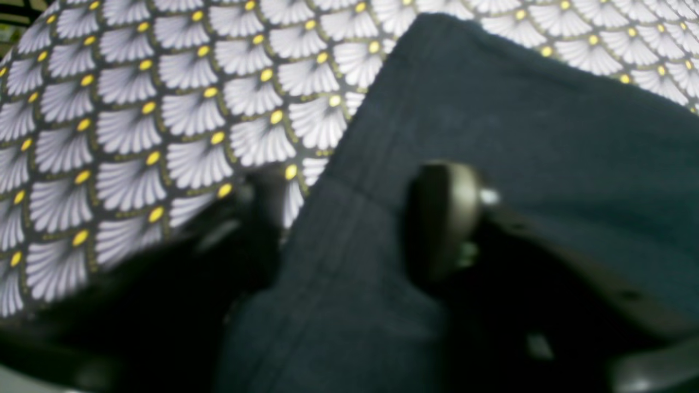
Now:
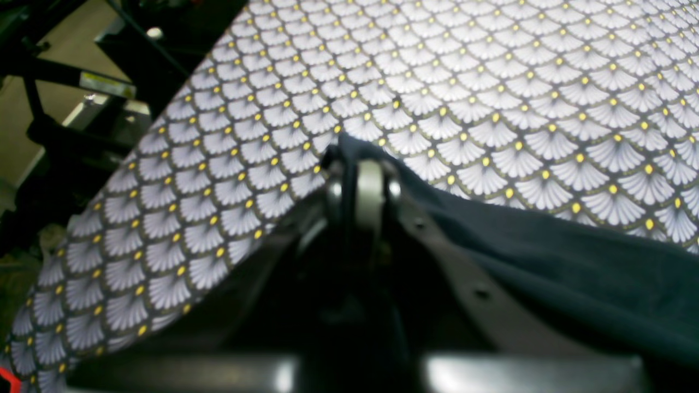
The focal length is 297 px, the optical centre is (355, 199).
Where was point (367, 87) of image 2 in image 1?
[306, 105]
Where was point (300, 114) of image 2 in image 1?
[168, 137]
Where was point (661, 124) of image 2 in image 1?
out of view
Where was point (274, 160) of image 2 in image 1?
[82, 235]
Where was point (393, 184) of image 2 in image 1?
moved
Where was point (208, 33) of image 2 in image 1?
out of view
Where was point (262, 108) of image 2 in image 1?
[103, 107]
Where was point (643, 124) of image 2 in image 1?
out of view
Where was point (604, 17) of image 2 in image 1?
out of view
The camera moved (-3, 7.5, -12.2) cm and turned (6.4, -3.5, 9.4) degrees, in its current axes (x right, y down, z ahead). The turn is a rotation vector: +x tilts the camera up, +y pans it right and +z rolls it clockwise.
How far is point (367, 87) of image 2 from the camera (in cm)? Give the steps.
Match in image 1: (306, 105)
Lens distortion: small
With the camera's turn undone = (306, 105) rotated by (-6.4, 3.5, -9.4) degrees = (314, 148)
Parallax in y = 148 - 87 = 61 px
Pixels from centre = 148 - 199 = -51 px
Depth = (focal length × move down - pixels from centre × move ahead) / parallax = (297 × 7.5 - (-51) × (-12.2)) / 61 = (2227.5 - 622.2) / 61 = 1605.3 / 61 = 26.3 cm
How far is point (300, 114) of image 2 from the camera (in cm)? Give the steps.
Match in image 1: (168, 137)
Lens distortion: small
With the camera's turn undone = (168, 137) rotated by (-6.4, 3.5, -9.4) degrees = (190, 201)
Parallax in x = 190 - 300 = -110 px
Pixels from centre = 190 - 355 = -165 px
Depth = (focal length × move right - pixels from centre × move ahead) / parallax = (297 × (-3) - (-165) × (-12.2)) / (-110) = (-891 - 2013) / (-110) = -2904 / (-110) = 26.4 cm
